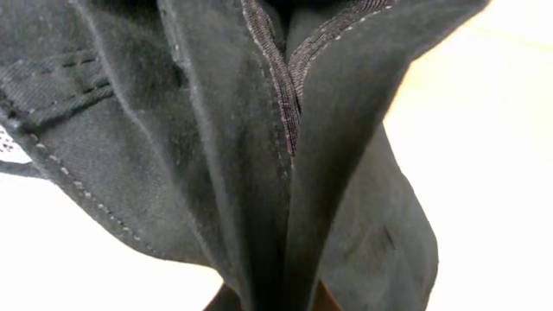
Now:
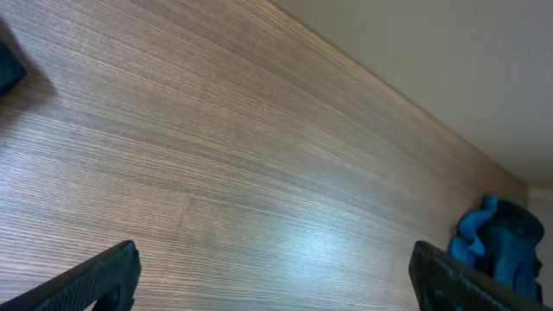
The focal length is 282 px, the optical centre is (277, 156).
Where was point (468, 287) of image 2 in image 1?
on the gripper
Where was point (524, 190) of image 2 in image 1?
out of view
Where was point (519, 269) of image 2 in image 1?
out of view
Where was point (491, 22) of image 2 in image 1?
out of view
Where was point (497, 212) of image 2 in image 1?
out of view
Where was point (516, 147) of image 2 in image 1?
out of view
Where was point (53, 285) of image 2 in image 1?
on the gripper
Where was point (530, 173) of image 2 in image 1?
out of view
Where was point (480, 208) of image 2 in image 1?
out of view
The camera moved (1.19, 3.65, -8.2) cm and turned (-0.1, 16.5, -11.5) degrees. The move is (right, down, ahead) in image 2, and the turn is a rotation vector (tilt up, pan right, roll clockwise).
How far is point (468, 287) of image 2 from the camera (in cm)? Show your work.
In image 1: it moves with the camera, so can't triangulate
Depth ≈ 6.8 cm
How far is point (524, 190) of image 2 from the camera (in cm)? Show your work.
In image 1: out of view, so can't triangulate
Depth ≈ 79.7 cm
